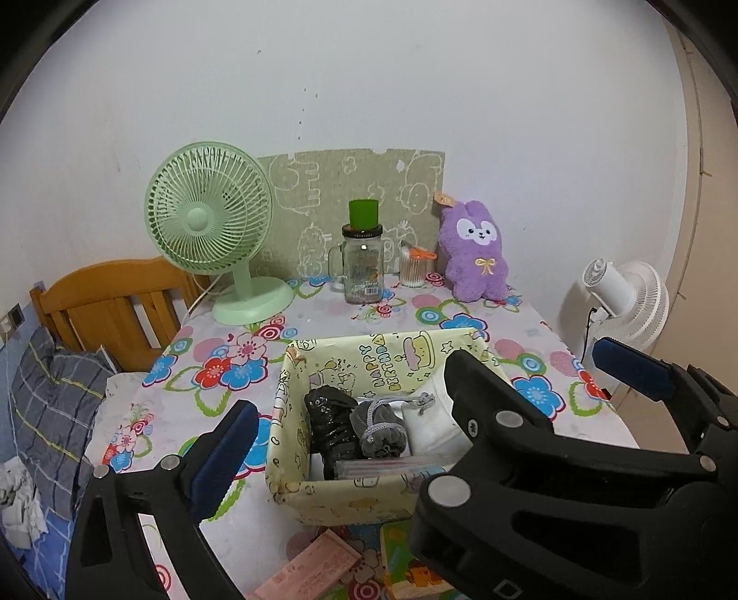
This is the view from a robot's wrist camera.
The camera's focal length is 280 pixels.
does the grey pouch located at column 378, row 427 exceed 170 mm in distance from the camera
Yes.
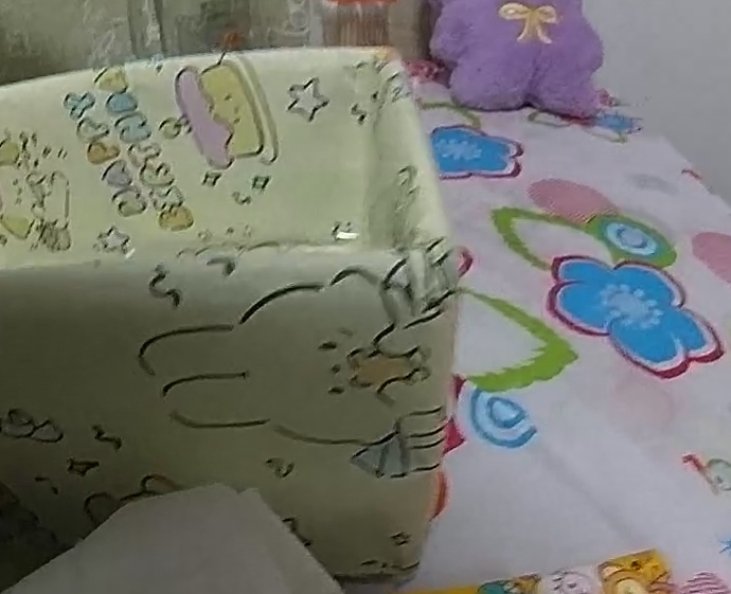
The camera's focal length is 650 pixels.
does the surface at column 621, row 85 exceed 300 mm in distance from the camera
Yes.
